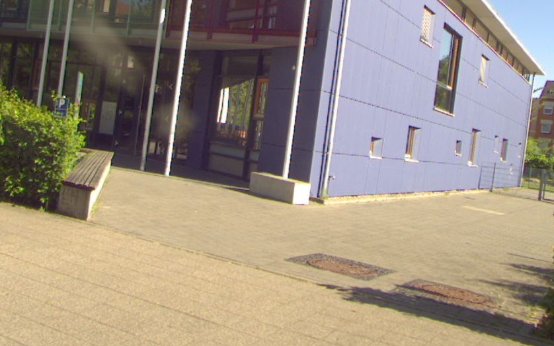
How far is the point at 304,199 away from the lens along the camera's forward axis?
1289 cm

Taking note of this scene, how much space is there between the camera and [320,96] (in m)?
14.0

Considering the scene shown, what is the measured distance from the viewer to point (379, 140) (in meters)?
17.7

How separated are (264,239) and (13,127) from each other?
11.9 ft

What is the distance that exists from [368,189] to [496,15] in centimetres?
1205

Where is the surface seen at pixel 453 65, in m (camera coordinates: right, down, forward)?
(6.47, -3.82, 24.03)

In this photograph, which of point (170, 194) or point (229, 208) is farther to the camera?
point (170, 194)

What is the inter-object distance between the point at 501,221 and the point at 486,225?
164 cm

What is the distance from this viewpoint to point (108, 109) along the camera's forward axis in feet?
65.2

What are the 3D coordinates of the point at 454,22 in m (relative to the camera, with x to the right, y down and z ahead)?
(6.12, -5.02, 22.50)

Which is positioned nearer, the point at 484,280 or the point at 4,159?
the point at 484,280

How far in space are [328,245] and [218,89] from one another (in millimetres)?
9579

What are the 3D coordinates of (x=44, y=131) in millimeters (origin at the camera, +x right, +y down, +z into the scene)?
(-2980, -507, 8228)

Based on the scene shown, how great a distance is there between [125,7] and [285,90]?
503 cm

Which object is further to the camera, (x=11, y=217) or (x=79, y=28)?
(x=79, y=28)

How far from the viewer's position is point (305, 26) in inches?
534

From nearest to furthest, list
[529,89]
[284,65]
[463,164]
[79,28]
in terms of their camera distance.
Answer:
[284,65] → [79,28] → [463,164] → [529,89]

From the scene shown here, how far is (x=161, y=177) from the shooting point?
1492 centimetres

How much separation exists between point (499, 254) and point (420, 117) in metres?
10.4

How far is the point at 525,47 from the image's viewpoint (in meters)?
32.1

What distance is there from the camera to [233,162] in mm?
16997

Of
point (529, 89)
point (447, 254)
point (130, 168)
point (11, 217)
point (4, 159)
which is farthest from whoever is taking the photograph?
point (529, 89)

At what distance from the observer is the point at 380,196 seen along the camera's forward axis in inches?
710
